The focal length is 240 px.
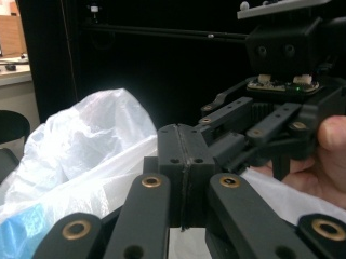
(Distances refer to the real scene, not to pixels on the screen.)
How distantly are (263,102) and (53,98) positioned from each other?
1.62 m

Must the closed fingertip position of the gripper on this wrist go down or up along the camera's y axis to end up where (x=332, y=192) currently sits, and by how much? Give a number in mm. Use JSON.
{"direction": "down", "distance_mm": 43}

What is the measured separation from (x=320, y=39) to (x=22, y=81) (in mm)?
1729

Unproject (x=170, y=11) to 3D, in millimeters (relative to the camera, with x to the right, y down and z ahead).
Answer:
(-16, -594, 1176)

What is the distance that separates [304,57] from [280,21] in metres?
0.04

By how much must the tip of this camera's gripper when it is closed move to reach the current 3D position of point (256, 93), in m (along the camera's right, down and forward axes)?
(0.074, -0.040, 0.104)

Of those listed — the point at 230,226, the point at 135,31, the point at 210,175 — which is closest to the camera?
the point at 230,226

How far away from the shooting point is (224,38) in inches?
41.97

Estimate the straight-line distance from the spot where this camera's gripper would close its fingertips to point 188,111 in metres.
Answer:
1.19

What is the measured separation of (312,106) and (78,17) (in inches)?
64.42

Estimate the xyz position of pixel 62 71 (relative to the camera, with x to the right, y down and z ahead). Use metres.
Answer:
(-0.746, -0.389, 1.520)

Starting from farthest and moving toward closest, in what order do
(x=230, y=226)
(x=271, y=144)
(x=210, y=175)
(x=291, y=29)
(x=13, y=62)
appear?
(x=13, y=62), (x=291, y=29), (x=271, y=144), (x=210, y=175), (x=230, y=226)

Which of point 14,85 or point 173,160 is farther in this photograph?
point 14,85

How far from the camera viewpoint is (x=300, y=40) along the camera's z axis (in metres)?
0.19

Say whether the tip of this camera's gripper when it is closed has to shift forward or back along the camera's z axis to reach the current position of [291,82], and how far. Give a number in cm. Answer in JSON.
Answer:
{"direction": "forward", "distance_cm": 9.6}

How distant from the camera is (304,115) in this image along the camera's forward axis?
0.17 m

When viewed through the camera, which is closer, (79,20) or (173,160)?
(173,160)

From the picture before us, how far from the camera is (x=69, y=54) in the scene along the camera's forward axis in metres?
1.51

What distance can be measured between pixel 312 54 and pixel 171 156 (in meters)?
0.17

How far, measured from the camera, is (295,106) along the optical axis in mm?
181

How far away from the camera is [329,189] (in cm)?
19.6

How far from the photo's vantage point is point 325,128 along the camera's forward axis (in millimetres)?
159

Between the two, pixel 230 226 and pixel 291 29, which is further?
pixel 291 29

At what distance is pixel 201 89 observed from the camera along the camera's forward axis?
47.77 inches

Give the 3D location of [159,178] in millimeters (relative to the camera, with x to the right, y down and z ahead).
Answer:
(-4, 16, 75)

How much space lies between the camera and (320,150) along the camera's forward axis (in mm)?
181

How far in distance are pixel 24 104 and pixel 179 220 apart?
1791mm
